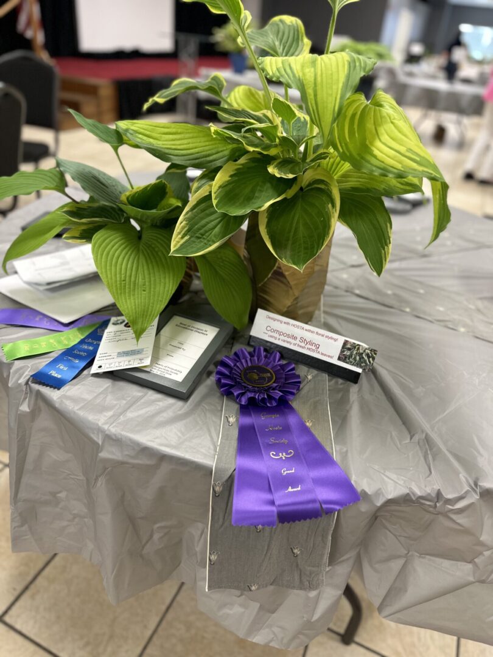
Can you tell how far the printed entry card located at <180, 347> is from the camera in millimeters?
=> Depth: 848 mm.
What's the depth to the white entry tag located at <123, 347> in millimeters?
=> Estimated at 833 mm.
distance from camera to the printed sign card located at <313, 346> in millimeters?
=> That's 848 mm.
